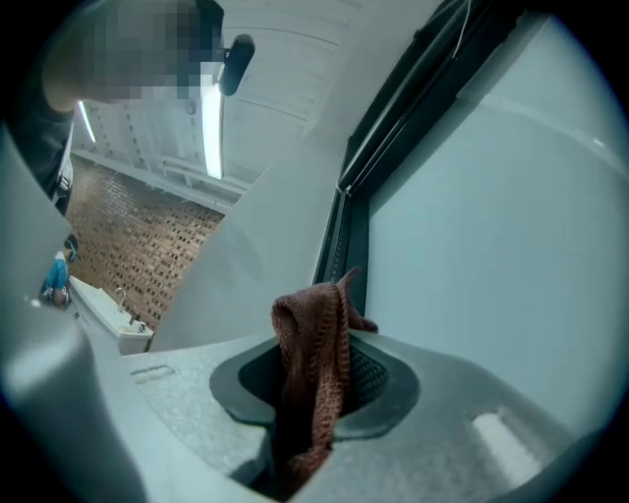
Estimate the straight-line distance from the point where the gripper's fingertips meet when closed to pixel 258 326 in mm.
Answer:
224

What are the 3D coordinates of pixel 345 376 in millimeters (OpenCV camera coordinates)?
(17, 73, 71)

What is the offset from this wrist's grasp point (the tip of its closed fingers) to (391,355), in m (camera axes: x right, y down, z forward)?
(0.045, -0.001, -0.045)

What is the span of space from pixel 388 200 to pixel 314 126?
3.699ft

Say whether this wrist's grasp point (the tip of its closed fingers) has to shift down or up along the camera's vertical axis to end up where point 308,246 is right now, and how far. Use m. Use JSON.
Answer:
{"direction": "up", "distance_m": 0.067}

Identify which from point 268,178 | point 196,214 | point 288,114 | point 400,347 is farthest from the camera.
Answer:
point 196,214

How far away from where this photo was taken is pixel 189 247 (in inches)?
59.82

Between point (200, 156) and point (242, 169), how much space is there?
70.9cm

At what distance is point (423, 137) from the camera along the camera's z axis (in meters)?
0.270

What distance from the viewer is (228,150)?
4.889 ft

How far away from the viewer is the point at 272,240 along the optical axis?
0.381 metres

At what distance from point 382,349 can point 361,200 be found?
0.454 meters

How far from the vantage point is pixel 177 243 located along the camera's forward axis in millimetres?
1470

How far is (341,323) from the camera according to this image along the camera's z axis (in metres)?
0.084

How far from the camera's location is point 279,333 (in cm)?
7.7

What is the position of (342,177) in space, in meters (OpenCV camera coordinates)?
(0.087, -0.242, 0.453)

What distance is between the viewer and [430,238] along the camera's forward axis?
0.193m

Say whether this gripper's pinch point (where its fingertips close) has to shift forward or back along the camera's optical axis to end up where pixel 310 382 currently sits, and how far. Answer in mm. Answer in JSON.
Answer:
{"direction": "back", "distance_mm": 36}

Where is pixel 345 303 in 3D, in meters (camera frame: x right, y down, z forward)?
(0.019, 0.033, 0.090)

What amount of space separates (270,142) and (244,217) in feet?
5.050

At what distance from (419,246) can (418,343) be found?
145 mm

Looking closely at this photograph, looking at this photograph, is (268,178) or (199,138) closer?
(268,178)

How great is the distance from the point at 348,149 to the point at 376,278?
930mm

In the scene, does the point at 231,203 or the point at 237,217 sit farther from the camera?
the point at 231,203

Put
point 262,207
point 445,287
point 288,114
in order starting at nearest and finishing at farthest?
1. point 445,287
2. point 262,207
3. point 288,114

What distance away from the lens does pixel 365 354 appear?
0.066 metres

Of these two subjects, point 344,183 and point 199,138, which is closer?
point 344,183
